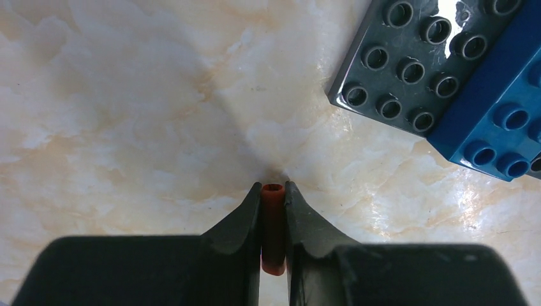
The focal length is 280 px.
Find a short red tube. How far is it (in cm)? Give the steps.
Position in the image: (273, 220)
Edges: (274, 183), (274, 275)
Apparent size = 275 - 183 = 92 px
True size ≈ 4.4 cm
Distance from the camera = focal length * true size / apparent size = 280 * 4.4 / 92 = 13.4 cm
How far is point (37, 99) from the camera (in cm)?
12.6
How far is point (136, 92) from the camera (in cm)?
12.4
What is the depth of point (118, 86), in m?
0.12
